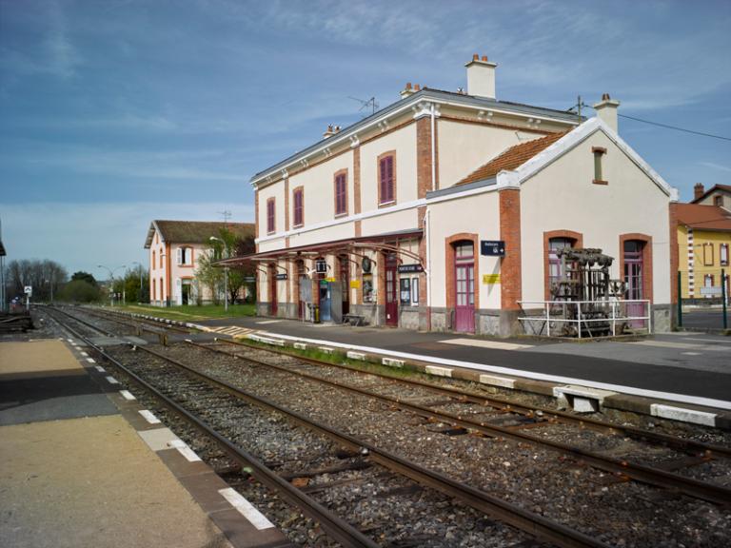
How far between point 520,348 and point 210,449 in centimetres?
981

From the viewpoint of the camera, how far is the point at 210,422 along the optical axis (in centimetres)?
851

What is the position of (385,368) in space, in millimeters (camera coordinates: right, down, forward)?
(453, 2094, 13797)

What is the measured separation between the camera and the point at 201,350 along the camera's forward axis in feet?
62.5

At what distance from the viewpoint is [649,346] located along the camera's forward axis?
15.2 metres

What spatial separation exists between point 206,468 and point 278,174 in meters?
28.9

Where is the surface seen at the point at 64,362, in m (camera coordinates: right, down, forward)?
(-7.47, 2.18, 15.46)

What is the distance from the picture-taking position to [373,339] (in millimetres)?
19125

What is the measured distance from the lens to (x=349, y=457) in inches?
259

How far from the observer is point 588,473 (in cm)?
593

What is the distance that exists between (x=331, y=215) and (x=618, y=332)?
46.7 ft

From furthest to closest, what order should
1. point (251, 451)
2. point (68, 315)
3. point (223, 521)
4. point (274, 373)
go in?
point (68, 315) > point (274, 373) > point (251, 451) > point (223, 521)

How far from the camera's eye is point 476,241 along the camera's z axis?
19000 mm

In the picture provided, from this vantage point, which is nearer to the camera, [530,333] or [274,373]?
[274,373]

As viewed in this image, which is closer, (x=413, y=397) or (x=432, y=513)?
(x=432, y=513)

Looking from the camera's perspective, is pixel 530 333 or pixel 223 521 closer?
pixel 223 521

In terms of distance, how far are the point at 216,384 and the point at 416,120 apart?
1316 cm

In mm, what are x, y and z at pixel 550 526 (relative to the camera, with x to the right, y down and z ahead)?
(1287, 1756, 4336)

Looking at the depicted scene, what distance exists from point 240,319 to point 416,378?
22463 mm

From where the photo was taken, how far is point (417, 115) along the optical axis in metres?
21.5

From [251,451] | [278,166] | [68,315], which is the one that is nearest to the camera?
[251,451]

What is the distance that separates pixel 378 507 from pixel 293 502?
696mm

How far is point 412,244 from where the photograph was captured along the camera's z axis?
22.0 meters
